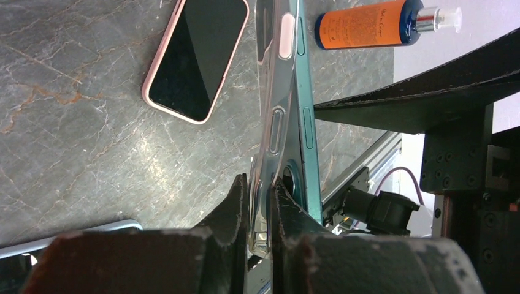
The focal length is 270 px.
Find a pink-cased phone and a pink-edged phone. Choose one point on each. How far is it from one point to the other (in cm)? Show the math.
Pink-cased phone: at (167, 110), depth ≈ 26.2 cm
Pink-edged phone: at (205, 29), depth ≈ 27.2 cm
Difference across the image ≈ 9.3 cm
Depth difference = 27.2 − 26.2 = 1.0 cm
Straight-line distance = √(difference across the image² + depth difference²) = √(9.3² + 1.0²) = 9.4 cm
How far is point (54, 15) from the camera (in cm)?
19.8
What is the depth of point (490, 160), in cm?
12.7
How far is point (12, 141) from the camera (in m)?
0.196
